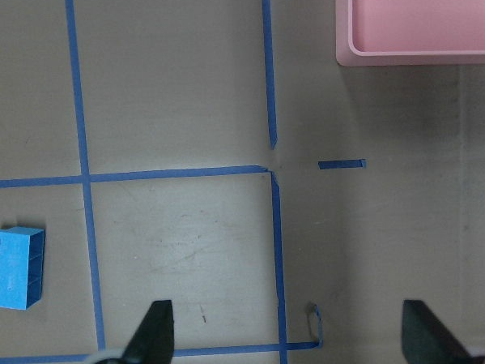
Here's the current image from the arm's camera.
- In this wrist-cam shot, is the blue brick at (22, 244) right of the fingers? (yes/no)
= no
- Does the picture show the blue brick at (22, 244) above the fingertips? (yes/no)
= yes
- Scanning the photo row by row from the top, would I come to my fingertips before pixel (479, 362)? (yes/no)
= yes
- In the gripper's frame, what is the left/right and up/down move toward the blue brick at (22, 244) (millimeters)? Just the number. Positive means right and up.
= [-303, -64]
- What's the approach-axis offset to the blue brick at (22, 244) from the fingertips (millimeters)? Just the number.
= 284
